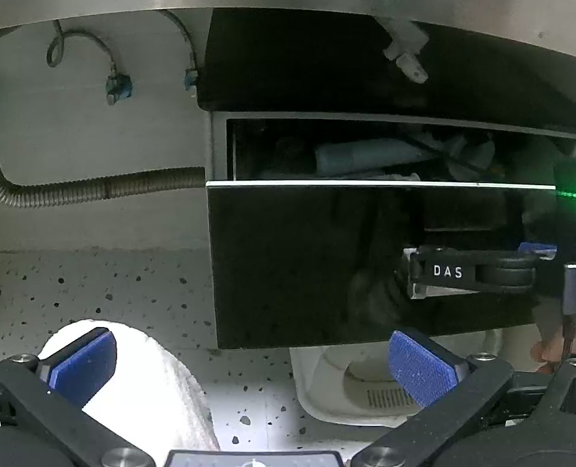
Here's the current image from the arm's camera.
point 538,92 depth from viewpoint = 19.3 inches
point 350,432 range from camera = 28.4 inches
farther object (point 12,269 | point 30,0) = point 12,269
range point 28,140 to point 480,377 = 38.8 inches
point 479,81 distance from viewpoint = 18.7 inches
point 28,140 distance to camera = 32.3 inches
point 480,377 distance to camera = 3.4 inches
true distance point 479,81 to point 30,0 = 19.0 inches
